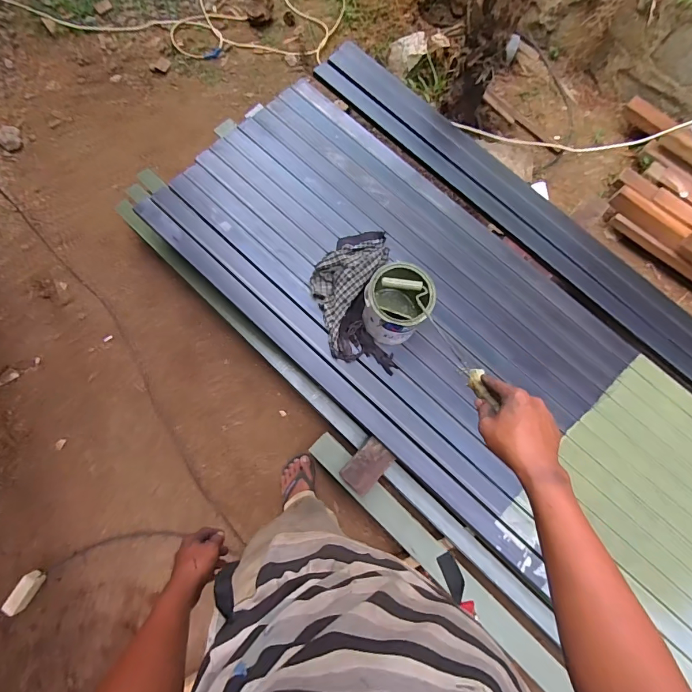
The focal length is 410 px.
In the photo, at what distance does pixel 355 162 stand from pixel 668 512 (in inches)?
53.62

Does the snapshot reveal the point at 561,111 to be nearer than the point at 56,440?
No

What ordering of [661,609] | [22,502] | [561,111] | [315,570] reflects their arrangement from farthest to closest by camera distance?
[561,111]
[22,502]
[661,609]
[315,570]

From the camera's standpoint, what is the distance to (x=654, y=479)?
3.719 feet

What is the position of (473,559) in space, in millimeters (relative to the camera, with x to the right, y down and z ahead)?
(356, 595, 1132)

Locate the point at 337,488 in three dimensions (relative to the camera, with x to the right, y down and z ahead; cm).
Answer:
(-2.9, 45.8, 130.4)

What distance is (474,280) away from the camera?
1273 millimetres

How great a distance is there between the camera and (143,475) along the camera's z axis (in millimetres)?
1306

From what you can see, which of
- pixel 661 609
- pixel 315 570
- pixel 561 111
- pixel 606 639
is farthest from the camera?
pixel 561 111

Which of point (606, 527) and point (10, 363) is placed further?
point (10, 363)

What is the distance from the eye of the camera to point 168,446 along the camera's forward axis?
4.327 ft

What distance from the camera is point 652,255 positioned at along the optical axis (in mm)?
1586

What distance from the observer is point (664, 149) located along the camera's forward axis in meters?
1.529

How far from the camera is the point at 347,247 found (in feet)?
3.936

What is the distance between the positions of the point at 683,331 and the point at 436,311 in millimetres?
761

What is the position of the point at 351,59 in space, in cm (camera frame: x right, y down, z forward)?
(1.9, -101.3, 143.5)

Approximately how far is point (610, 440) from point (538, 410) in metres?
0.843

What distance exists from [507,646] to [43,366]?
1.635 meters

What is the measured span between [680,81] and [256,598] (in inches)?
84.11

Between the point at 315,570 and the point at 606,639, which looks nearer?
the point at 606,639

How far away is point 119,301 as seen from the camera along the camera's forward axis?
4.704ft

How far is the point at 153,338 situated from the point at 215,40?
54.33 inches

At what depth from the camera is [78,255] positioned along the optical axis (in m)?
1.475
